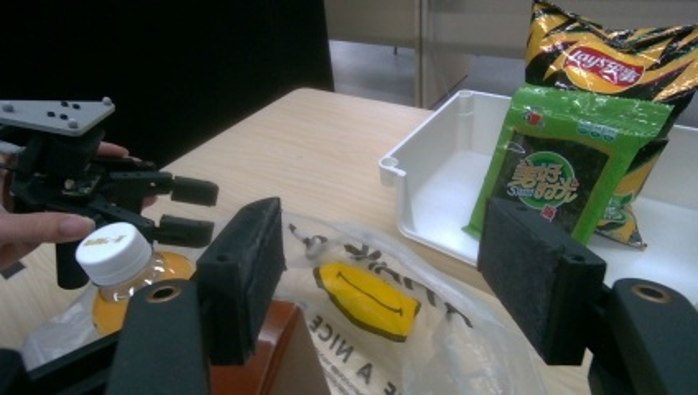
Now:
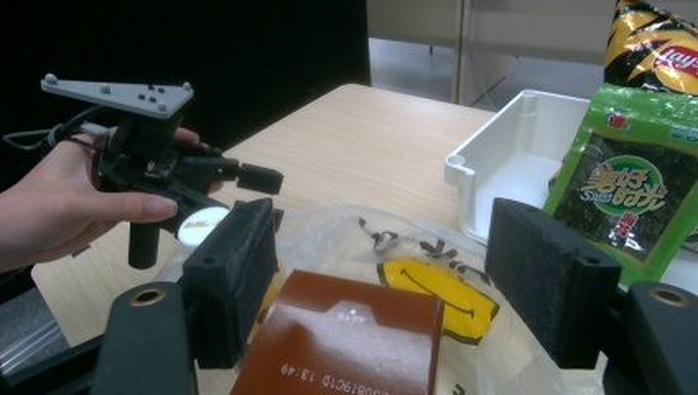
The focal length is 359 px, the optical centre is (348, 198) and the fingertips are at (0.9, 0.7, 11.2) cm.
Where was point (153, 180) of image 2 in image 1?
[70, 198]
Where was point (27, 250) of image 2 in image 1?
out of view
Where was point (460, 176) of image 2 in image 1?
[393, 178]
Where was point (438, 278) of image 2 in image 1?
[370, 279]
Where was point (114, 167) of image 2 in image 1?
[27, 186]
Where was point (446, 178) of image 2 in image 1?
[382, 180]
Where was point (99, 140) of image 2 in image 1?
[12, 159]
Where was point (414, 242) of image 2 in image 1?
[339, 246]
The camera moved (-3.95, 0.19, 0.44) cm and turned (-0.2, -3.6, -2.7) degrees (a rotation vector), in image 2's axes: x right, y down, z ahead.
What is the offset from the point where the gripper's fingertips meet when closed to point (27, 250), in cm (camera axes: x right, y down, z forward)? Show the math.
Match in image 1: out of view, so can't triangulate
Depth ≈ 24.0 cm
Right of the camera ≈ -21.7 cm
Down from the camera ≈ 3.6 cm
From the fingertips = (right, down, depth) - fingertips = (-21.7, 3.6, 24.0) - (0.9, 0.7, 11.2) = (-22.6, 2.9, 12.8) cm
Between the fingers? no
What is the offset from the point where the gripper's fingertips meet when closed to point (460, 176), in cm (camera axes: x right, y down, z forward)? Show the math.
Match in image 1: (393, 178)
Lens distortion: small
Without the rotation = (393, 178) rotated by (0.2, 3.6, 2.7) degrees = (417, 179)
Shift in x = 417 - 460 = -43 px
Pixels from centre = 417 - 348 = 69 px
Depth = (focal length · move right - pixels from centre · move ahead) / shift = (359 · (-3.95) - 69 · 0.44) / (-43) = (-1418.05 - 30.36) / (-43) = -1448.41 / (-43) = 33.7 cm
Right of the camera = (x - centre x) · depth / focal length = (460 - 348) · 33.7 / 359 = 10.5 cm
Down from the camera = (y - centre y) · depth / focal length = (176 - 198) · 33.7 / 359 = -2.1 cm
From the fingertips = (right, down, depth) - fingertips = (10.5, -2.1, 33.7) - (0.9, 0.7, 11.2) = (9.6, -2.8, 22.5) cm
Between the fingers? no
